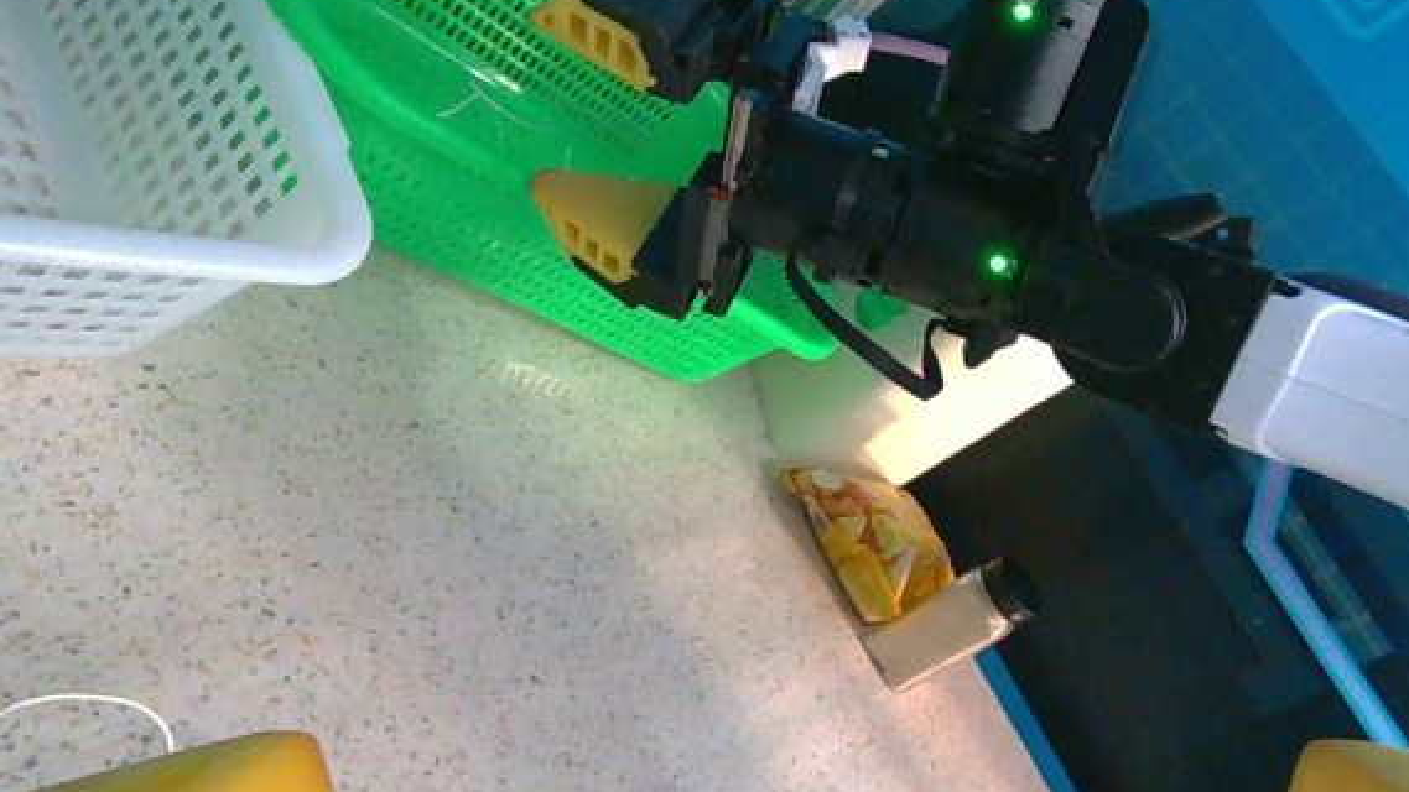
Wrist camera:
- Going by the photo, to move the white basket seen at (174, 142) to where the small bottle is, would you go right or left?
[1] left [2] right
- [2]
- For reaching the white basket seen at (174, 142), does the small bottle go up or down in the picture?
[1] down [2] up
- [2]
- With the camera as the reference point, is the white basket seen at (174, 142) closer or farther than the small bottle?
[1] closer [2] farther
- [1]
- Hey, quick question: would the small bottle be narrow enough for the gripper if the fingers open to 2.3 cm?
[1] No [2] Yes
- [1]
